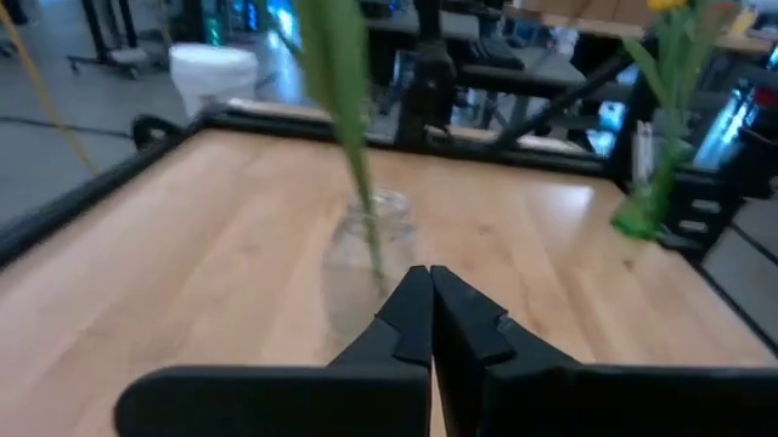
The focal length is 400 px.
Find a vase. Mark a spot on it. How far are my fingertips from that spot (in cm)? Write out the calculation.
Where the fingertips would meet: pixel (428, 291), depth: about 11.0 cm
Vase: pixel (355, 296), depth: about 29.0 cm
Ahead = object depth - fingertip depth = 29.0 - 11.0 = 18.0 cm
Right of the fingertips: about -3.7 cm
Down from the fingertips: about 3.6 cm
Total distance = sqrt(ahead^2 + right^2 + down^2) = sqrt(18.0^2 + (-3.7)^2 + 3.6^2) = 18.7 cm
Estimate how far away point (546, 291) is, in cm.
42.0
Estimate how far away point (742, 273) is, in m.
1.96
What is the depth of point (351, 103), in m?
0.20
